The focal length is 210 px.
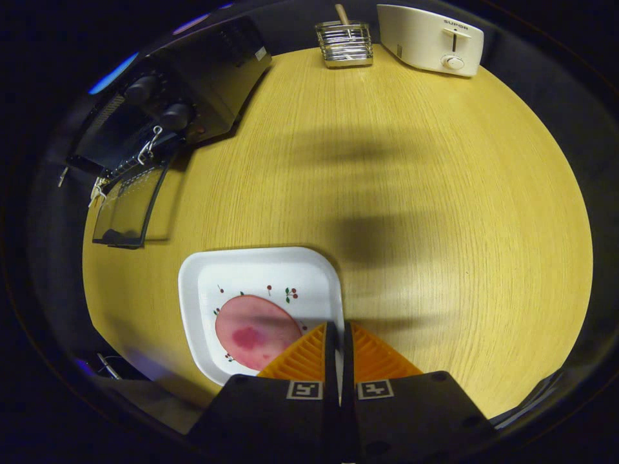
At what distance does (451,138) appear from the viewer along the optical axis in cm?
14.8

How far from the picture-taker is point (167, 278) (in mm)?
213

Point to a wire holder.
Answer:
[345, 44]

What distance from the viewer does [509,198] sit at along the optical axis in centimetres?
11.7

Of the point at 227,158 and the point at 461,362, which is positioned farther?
the point at 227,158

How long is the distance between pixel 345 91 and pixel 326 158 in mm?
130

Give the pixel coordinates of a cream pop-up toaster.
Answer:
[432,38]

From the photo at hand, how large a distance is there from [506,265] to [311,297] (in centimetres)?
16.4

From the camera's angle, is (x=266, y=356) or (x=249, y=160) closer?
(x=266, y=356)

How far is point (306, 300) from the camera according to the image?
0.494 ft

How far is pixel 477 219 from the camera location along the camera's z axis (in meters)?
0.13

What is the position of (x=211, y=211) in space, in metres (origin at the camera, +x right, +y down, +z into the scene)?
(-0.108, -0.026, 0.208)

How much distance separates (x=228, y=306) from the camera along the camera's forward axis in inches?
6.58

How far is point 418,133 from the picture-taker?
159 millimetres

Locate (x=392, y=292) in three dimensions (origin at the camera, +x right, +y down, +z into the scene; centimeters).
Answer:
(5.9, 5.1, 13.5)

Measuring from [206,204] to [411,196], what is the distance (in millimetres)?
207

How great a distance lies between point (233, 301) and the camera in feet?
0.55

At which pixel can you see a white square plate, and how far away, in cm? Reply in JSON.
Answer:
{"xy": [196, 290], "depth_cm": 17.9}

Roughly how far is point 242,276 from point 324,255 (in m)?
0.07

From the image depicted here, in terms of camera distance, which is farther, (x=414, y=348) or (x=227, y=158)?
(x=227, y=158)

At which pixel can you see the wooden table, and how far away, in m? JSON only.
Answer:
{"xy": [412, 212], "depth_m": 0.145}
